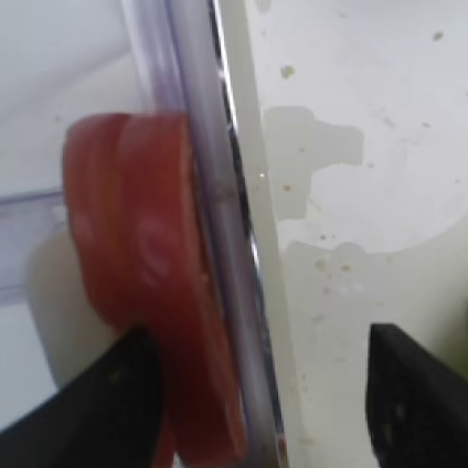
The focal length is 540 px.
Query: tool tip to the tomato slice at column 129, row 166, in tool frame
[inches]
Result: 1.1 left, then 1.7 up, then 0.1 forward
